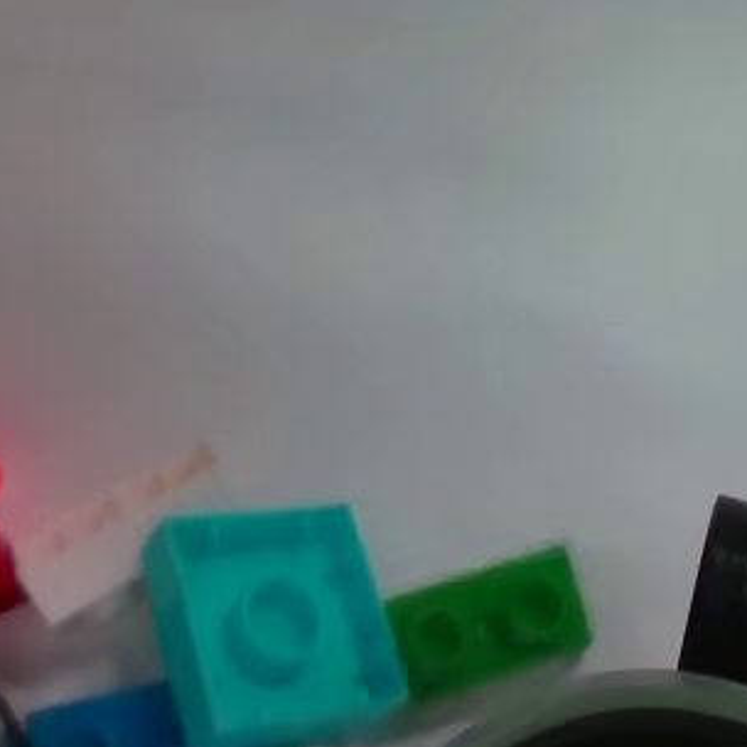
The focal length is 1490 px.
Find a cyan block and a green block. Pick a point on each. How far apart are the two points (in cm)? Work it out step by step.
Cyan block: at (273, 630), depth: about 21.8 cm
Green block: at (514, 615), depth: about 22.8 cm
Gap across the image: about 3.4 cm
Depth gap = 22.8 - 21.8 = 1.0 cm
Distance = sqrt(gap across the image^2 + depth gap^2) = sqrt(3.4^2 + 1.0^2) = 3.5 cm
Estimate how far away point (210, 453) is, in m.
0.232
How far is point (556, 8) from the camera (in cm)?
28.6
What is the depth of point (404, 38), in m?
0.278
